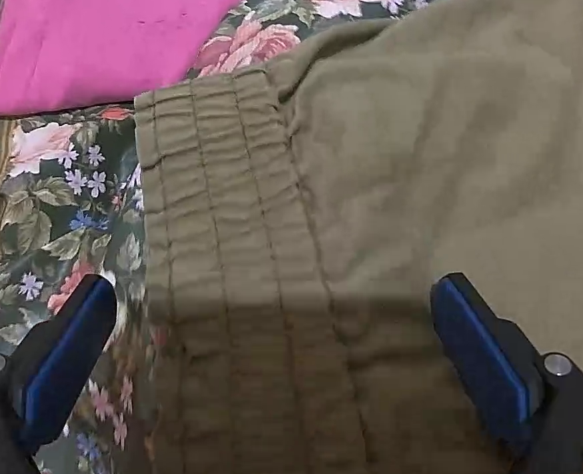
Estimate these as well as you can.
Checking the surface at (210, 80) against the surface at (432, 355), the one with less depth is the surface at (432, 355).
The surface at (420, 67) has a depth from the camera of 0.136 metres.
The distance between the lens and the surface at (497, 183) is 0.119 metres.
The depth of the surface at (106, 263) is 0.151 metres.
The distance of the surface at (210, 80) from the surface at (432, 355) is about 0.115 metres.
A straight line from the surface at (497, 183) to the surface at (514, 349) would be 0.061 metres long.
